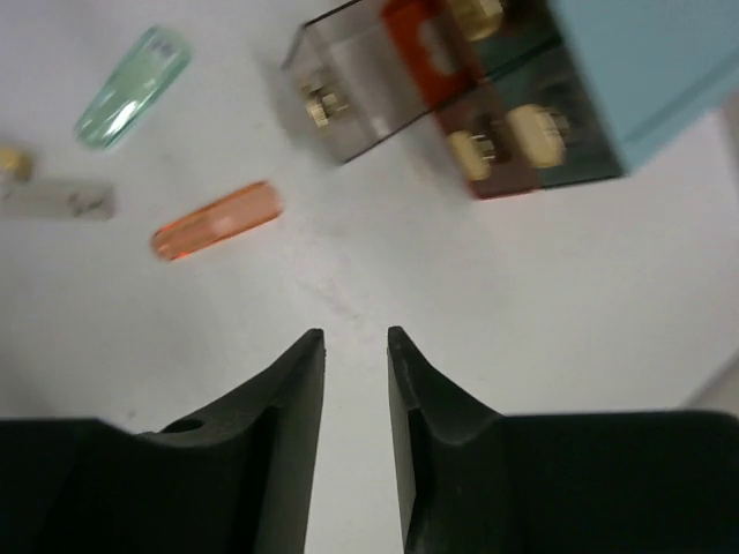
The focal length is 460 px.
How far into the scene is the spot at pixel [214, 366], counting from the camera?
Answer:
Maybe 312 millimeters.
Figure out whether the spot at pixel [694, 528] or the spot at pixel [478, 111] is nearer the camera.
Answer:
The nearer one is the spot at pixel [694, 528].
Please tell me the depth of the spot at pixel [87, 364] as seen from the camera.
Answer:
It's 284 millimeters away.
Tell me if the spot at pixel [460, 36] is nearer to the camera than 130 millimeters. Yes or no?
Answer:
no
Need depth of the spot at pixel [95, 359] from the camera.
Answer:
285 millimeters, roughly.
Calculate the distance from the spot at pixel [694, 528] to the spot at pixel [95, 359].
Answer:
Looks like 324 millimeters.
Estimate the real-world distance between the spot at pixel [478, 111] and the spot at pixel [87, 364].
Answer:
Roughly 303 millimeters.
